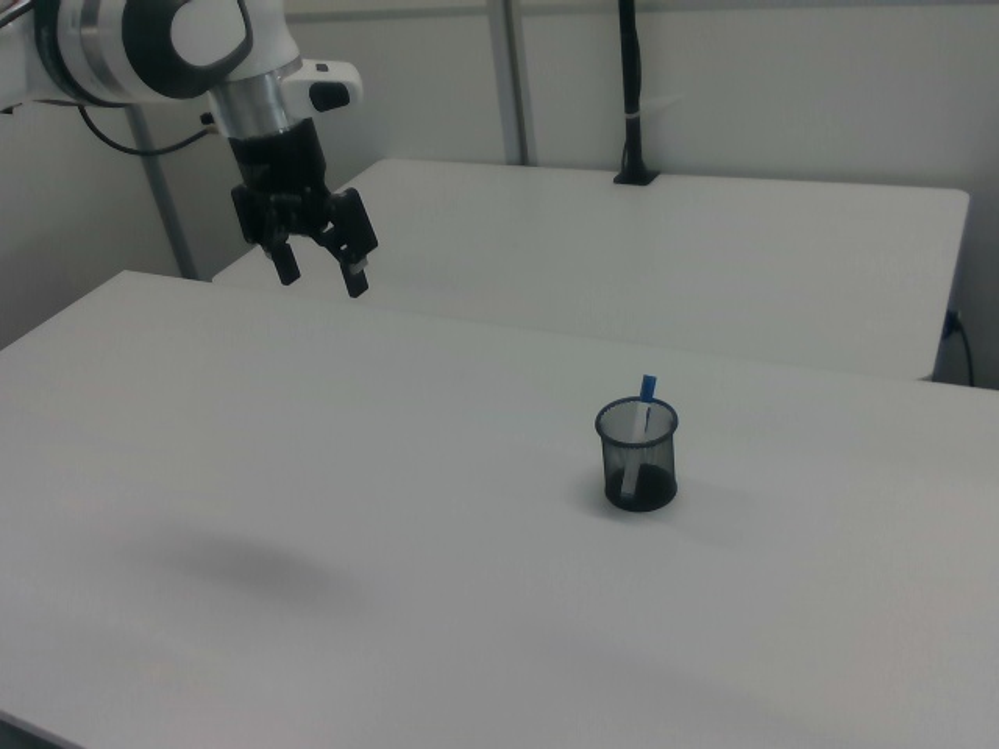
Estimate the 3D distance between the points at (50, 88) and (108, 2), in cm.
10.2
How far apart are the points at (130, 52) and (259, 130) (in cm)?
13.9
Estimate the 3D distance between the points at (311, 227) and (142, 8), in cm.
24.1
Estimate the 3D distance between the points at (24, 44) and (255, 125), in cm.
17.7
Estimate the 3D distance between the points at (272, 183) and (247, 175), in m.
0.03
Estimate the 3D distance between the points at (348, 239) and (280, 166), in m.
0.09
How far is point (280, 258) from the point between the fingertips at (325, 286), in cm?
5.3
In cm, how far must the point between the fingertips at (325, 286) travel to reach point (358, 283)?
5.7
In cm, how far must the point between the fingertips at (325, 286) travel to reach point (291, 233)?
6.4
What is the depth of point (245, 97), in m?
0.78
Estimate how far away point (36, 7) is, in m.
0.71
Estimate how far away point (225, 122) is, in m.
0.80
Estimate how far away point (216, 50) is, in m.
0.70
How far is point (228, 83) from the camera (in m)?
0.77
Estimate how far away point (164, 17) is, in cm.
66.9
